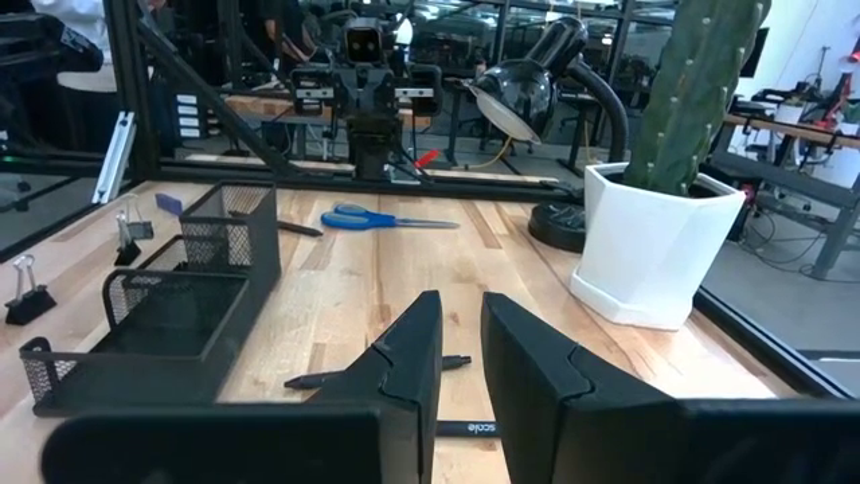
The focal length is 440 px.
The small dark clip near 31,303 lies ahead of the gripper tips, along the gripper axis, by 22.2 cm.
Measured against the claw, the dark pen near 309,382 lies left.
Counting only the direction the gripper points, the dark pen near 309,382 is ahead of the jaw tips by 16.5 cm.
In my own camera frame, to point at the dark pen near 309,382 I have to go down.
The horizontal offset in the image from the tool tip to the small dark clip near 31,303 is 34.1 cm left.
